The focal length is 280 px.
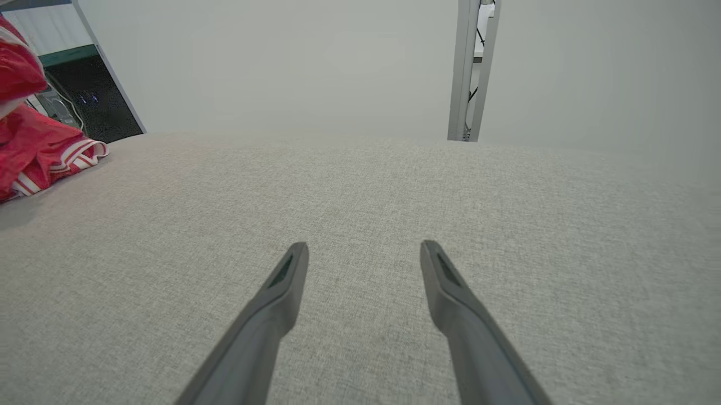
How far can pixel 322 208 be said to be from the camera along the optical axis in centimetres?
22.8

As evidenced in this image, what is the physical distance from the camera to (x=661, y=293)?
0.472ft

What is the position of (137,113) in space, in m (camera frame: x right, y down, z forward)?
(-0.711, -0.354, 0.867)

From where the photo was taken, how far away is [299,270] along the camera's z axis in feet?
0.306

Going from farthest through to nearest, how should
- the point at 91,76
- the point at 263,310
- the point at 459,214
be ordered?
the point at 91,76 → the point at 459,214 → the point at 263,310

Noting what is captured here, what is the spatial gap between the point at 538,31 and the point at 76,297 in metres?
0.679

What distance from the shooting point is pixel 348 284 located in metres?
0.166

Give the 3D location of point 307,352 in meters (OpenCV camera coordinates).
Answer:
(-0.026, 0.064, 0.137)

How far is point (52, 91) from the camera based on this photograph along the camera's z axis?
1207 mm

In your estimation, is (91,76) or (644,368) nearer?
(644,368)

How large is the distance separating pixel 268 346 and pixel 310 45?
0.662 metres

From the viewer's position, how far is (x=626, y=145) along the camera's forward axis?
0.505 meters

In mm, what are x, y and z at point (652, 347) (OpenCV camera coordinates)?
(137, 58, 123)

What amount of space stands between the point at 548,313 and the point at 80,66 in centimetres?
204.0

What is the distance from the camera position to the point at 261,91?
682mm

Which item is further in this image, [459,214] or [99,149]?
[99,149]

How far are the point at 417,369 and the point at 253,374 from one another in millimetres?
89

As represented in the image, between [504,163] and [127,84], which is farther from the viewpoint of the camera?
[127,84]

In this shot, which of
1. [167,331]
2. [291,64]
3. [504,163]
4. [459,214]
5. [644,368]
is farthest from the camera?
[291,64]

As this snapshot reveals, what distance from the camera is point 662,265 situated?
15.8 cm

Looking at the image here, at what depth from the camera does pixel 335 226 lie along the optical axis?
208 millimetres

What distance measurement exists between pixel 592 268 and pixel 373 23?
55.8 centimetres

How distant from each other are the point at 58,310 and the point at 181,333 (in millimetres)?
103
